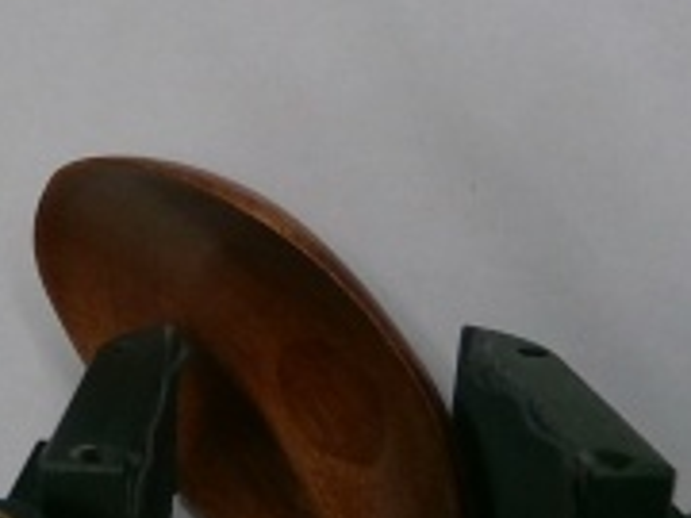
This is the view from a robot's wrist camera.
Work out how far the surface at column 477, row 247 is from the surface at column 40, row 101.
7 cm
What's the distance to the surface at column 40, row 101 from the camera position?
13 cm
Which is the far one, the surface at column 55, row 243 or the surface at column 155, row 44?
the surface at column 155, row 44
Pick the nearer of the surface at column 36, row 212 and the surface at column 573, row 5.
the surface at column 36, row 212
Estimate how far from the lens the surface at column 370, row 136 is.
13 cm
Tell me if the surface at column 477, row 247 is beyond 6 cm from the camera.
yes
